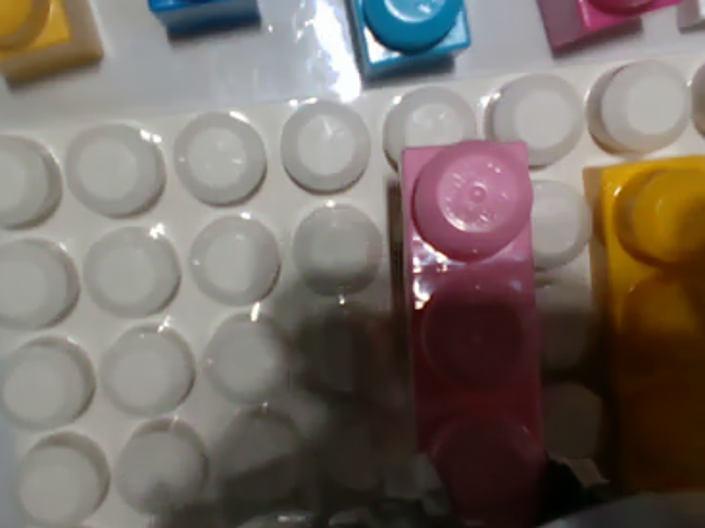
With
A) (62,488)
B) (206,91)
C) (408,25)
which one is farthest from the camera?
(206,91)

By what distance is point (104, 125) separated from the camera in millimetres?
253

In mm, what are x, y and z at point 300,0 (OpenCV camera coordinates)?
(-17, -87, 290)

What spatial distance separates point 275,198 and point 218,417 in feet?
0.237

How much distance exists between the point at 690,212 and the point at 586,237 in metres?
0.030

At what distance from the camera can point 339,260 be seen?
26.1 cm

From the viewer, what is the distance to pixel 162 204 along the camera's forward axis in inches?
10.61

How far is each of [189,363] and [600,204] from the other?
13.4 cm

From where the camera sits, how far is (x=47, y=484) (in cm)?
26.1

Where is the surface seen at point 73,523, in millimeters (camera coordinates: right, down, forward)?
(-85, 80, 264)

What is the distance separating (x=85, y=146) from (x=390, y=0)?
0.316ft

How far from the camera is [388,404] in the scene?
0.273m

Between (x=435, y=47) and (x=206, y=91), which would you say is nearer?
(x=435, y=47)

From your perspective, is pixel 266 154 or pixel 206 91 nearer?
pixel 266 154

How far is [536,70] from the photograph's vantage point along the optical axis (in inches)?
11.61

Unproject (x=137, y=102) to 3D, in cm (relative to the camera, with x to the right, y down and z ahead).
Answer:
(-7.2, -5.4, 29.1)

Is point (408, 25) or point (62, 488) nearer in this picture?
point (408, 25)

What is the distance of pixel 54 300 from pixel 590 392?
0.166 meters

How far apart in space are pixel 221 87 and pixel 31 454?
0.132 metres

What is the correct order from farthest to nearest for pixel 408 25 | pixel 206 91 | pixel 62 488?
pixel 206 91 > pixel 62 488 > pixel 408 25

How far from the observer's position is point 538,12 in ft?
0.962

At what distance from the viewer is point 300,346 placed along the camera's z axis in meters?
0.271

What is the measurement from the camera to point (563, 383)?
0.275m
